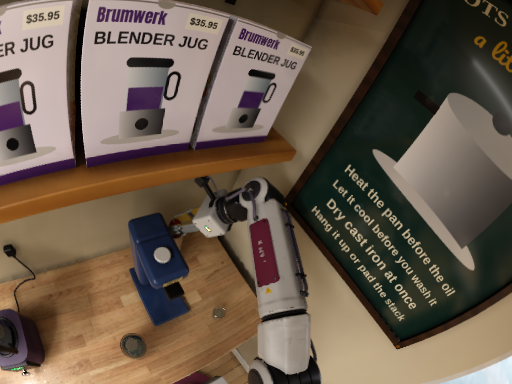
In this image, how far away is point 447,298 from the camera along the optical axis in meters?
0.345

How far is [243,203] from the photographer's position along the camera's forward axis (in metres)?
0.422

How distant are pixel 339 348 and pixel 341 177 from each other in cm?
61.5

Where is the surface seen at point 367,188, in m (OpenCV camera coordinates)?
(0.259, -0.008, 0.479)

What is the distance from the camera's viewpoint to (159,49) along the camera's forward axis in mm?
183

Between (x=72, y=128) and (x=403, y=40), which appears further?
(x=403, y=40)

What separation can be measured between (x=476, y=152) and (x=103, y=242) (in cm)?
105.1

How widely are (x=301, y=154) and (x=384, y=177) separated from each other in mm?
248

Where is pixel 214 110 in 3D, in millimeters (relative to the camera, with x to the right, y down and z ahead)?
(-57, -113, 294)

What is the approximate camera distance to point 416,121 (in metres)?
0.359

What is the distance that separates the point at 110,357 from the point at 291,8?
1106mm

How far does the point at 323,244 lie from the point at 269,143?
13.19 inches

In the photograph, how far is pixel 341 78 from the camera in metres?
0.473

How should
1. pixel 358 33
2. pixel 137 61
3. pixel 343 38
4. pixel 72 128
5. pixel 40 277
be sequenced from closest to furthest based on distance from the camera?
pixel 137 61 → pixel 72 128 → pixel 358 33 → pixel 343 38 → pixel 40 277

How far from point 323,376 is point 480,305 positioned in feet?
2.430

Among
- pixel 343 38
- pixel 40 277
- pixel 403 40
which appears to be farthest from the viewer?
pixel 40 277

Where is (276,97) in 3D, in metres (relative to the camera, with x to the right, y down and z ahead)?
(0.034, -0.156, 0.348)

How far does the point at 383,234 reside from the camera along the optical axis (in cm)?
46.5

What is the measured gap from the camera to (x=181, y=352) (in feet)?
1.897

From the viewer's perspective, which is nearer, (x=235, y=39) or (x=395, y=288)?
(x=235, y=39)

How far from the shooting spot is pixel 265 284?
12.38 inches

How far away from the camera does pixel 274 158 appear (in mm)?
423
